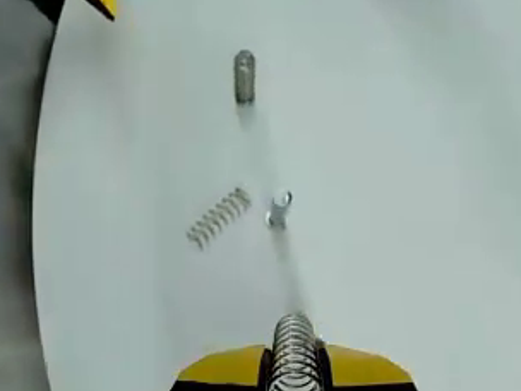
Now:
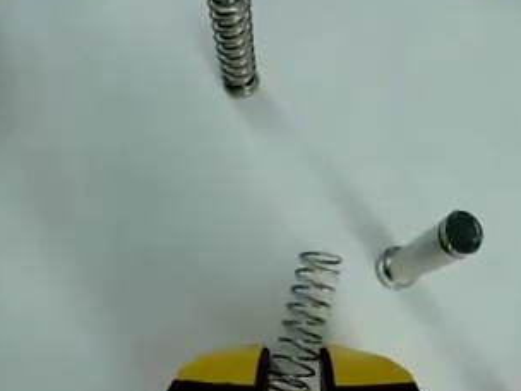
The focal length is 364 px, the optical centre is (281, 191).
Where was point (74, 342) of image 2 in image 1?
[108, 193]
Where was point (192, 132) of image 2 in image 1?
[209, 113]
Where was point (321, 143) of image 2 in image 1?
[270, 142]
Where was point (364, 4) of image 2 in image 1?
[341, 69]
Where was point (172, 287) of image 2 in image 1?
[168, 183]
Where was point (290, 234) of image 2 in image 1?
[234, 179]
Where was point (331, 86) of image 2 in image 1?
[291, 114]
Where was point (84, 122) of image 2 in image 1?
[155, 84]
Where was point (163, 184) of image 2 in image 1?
[184, 133]
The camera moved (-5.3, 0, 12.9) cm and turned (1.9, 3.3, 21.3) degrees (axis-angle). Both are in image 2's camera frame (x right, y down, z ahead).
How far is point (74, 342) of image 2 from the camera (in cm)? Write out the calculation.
Match in image 1: (108, 193)
Lens distortion: too large to triangulate
Estimated depth ≈ 12.1 cm
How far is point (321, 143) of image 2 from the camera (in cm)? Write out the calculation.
Match in image 1: (270, 142)
Lens distortion: small
With the camera's turn undone = (270, 142) rotated by (-1.9, -3.3, -21.3) degrees = (235, 165)
Parallax in x = 235 - 321 = -86 px
Pixels from centre = 235 - 281 = -46 px
Depth = (focal length · move right - pixels from centre · move ahead) / parallax = (364 · (-5.3) - (-46) · 12.9) / (-86) = (-1929.2 - (-593.4)) / (-86) = -1335.8 / (-86) = 15.5 cm
